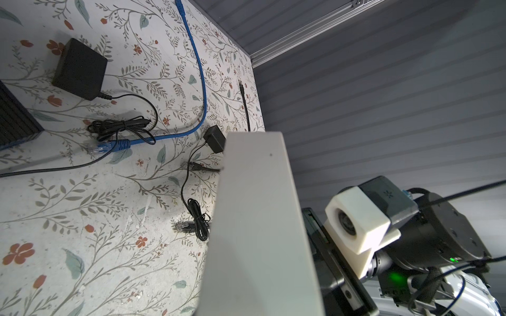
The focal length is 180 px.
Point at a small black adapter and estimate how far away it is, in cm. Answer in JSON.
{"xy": [79, 73], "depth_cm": 19.5}
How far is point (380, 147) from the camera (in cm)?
63.9
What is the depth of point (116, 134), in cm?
22.1
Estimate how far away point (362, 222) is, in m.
0.112
